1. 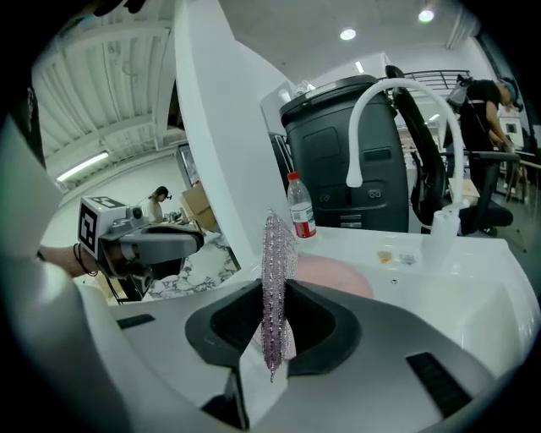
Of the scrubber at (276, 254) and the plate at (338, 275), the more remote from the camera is the plate.
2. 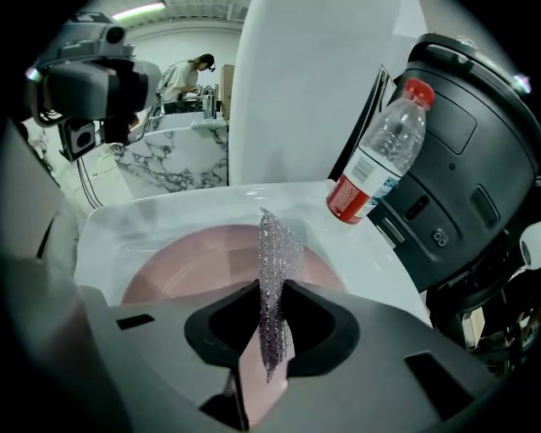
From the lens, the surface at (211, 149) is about 431 mm away.
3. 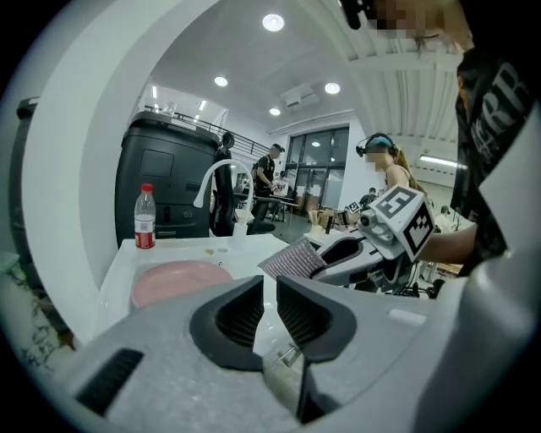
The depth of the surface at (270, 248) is 615 mm.
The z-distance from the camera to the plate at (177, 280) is 288 mm.
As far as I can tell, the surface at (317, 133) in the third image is 5304 mm from the camera.
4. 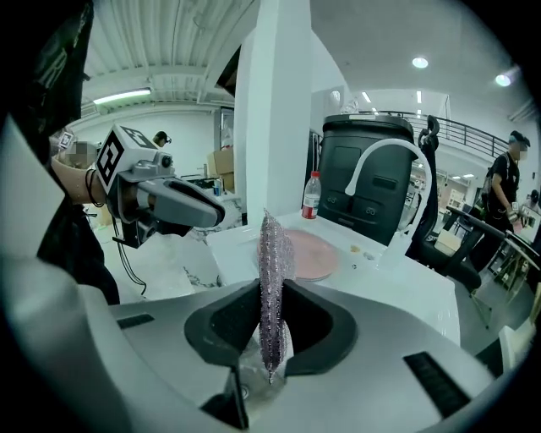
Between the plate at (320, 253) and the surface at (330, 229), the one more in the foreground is the plate at (320, 253).
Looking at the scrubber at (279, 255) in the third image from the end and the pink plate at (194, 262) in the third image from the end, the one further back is the pink plate.
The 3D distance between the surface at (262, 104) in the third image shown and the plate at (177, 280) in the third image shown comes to 6817 mm.
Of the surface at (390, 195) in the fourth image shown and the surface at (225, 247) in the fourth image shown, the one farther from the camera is the surface at (390, 195) in the fourth image shown.
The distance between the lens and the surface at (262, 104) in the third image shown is 4751 mm.
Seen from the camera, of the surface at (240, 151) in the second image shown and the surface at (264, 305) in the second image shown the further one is the surface at (240, 151) in the second image shown.
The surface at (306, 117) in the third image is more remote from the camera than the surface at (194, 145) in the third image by 4154 mm.
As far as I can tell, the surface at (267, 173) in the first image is 467 mm from the camera.
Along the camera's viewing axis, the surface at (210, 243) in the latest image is 358 mm out.
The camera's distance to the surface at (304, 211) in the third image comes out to 5757 mm.
